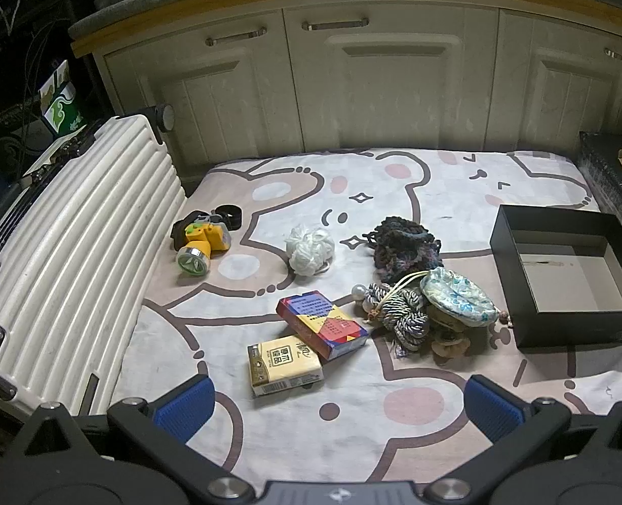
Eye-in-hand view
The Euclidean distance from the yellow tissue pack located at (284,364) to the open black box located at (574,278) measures 0.40 m.
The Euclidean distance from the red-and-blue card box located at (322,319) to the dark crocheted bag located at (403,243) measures 0.14 m.
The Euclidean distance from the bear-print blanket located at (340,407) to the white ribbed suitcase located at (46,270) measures 0.35 m.
